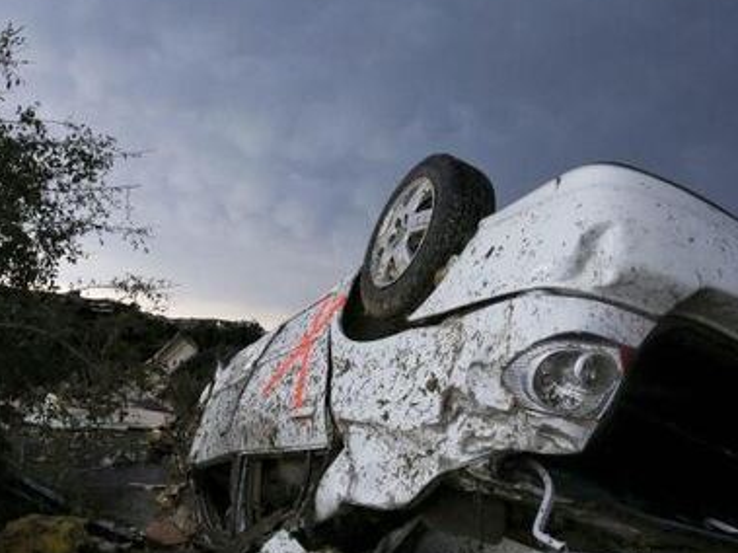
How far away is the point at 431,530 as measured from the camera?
3066 millimetres

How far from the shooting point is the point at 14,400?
5509mm

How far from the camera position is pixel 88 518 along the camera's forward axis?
567cm

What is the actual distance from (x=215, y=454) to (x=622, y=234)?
8.89ft

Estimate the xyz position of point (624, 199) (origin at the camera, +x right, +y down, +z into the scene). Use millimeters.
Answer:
(716, -216, 2679)

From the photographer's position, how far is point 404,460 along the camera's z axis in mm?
2805

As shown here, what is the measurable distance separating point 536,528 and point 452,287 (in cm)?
74

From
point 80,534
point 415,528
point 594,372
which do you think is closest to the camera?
point 594,372

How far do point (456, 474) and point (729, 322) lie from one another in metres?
0.87

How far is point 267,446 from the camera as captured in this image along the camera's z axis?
3.85m

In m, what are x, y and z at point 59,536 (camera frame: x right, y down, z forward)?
(-1.51, 1.27, 4.73)

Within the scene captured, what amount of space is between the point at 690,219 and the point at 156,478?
6361 mm

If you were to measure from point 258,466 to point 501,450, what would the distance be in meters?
1.76

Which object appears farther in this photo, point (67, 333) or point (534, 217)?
point (67, 333)

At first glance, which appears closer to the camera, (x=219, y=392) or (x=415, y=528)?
(x=415, y=528)

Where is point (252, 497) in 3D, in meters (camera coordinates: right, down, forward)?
(-0.49, 0.94, 4.10)

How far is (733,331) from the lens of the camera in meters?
2.68

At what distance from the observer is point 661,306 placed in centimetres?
254

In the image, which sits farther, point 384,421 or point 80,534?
point 80,534

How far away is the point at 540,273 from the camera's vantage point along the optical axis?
2579 mm

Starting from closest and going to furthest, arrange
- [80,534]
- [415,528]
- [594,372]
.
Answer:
[594,372] → [415,528] → [80,534]

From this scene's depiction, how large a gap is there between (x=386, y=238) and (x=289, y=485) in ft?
3.52

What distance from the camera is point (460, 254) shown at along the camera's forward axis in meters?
3.00
